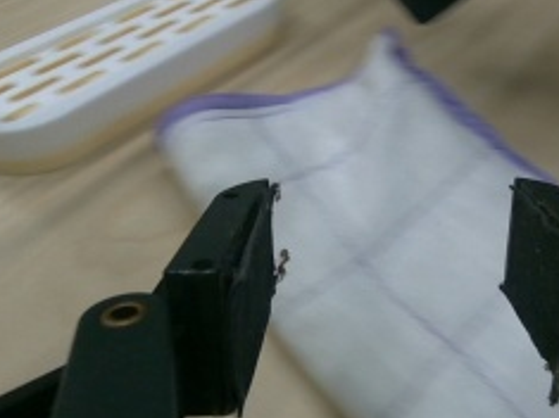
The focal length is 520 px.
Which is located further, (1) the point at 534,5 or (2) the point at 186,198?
(1) the point at 534,5

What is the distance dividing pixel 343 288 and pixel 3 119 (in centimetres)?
15.2

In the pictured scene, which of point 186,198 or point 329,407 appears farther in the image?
point 186,198

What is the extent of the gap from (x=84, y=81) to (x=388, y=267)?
0.154 m

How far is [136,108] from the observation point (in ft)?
0.747

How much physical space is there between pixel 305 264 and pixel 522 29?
0.206 meters

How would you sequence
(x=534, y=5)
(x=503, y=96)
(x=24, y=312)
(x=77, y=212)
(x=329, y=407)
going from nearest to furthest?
(x=329, y=407), (x=24, y=312), (x=77, y=212), (x=503, y=96), (x=534, y=5)

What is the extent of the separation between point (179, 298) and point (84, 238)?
0.467ft

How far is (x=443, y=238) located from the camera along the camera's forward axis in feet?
0.654

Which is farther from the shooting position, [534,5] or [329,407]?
[534,5]

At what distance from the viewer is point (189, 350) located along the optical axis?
7.3cm

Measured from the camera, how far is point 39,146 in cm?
20.8

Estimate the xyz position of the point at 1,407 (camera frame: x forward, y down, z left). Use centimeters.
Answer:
(6.7, 2.3, 3.2)

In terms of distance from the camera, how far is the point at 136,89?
0.222 meters

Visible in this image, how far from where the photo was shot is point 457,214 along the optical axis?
206 millimetres

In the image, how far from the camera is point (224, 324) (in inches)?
2.81

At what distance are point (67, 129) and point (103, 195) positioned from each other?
0.029 metres

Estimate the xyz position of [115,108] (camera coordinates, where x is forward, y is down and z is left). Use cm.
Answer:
(22.0, -4.2, 6.6)

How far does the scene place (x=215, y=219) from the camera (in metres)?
0.085

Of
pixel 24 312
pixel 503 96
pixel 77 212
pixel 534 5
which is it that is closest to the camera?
pixel 24 312

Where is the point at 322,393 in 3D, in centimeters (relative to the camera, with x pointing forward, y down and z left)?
(16.7, 5.8, -1.4)

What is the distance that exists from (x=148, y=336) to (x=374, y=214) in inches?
6.01

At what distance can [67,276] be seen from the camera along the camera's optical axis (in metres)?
0.192
